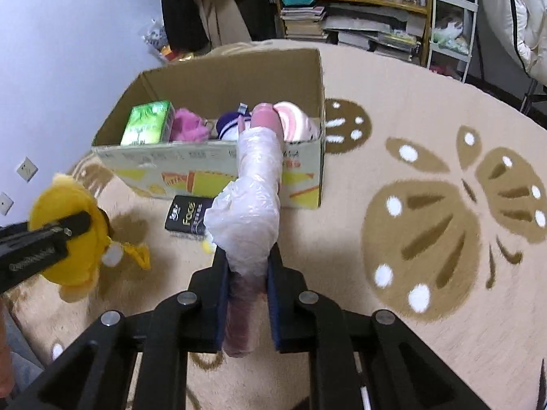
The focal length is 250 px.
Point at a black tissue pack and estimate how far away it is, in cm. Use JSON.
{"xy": [189, 219], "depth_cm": 26.6}
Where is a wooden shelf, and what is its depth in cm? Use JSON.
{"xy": [378, 1], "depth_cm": 71.0}
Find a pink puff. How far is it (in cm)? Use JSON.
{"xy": [189, 127], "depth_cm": 30.4}
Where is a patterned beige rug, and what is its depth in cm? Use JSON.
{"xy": [431, 221], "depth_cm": 21.5}
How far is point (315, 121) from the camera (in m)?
0.321
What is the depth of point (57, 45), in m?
0.725
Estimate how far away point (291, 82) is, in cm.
28.6
